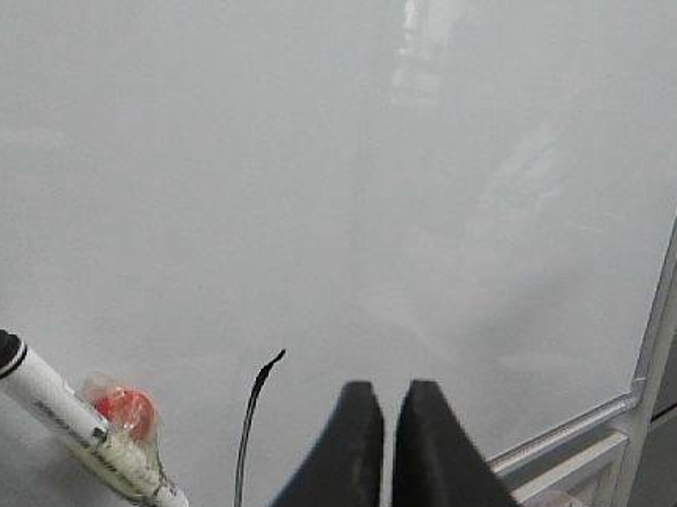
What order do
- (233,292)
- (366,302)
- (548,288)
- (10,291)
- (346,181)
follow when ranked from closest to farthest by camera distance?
(10,291) → (233,292) → (346,181) → (366,302) → (548,288)

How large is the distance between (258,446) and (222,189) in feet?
0.447

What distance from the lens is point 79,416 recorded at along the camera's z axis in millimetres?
281

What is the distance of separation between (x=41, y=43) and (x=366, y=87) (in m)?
0.147

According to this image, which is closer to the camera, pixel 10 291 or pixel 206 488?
pixel 10 291

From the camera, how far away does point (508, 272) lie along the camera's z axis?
19.43 inches

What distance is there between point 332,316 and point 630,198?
312mm

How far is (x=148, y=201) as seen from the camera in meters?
0.295

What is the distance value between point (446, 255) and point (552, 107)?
11.8 cm

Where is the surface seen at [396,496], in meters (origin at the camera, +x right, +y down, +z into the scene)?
(0.008, 0.032, 0.105)

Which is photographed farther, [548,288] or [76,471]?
[548,288]

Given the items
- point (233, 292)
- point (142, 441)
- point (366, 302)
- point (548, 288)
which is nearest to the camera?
point (142, 441)

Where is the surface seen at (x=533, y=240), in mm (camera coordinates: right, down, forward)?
(128, -8, 503)

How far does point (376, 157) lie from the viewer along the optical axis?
371 millimetres

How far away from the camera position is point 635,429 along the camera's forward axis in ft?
2.441

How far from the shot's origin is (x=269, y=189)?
0.332m

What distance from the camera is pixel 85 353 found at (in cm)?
29.9

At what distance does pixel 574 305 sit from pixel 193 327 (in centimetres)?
34.4

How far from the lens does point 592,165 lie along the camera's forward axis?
52.6 cm

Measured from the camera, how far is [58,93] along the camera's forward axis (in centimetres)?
25.8

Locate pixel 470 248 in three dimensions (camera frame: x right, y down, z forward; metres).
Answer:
(0.078, -0.003, 0.454)

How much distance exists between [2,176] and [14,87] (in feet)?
0.095

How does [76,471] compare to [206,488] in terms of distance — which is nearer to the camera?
[76,471]
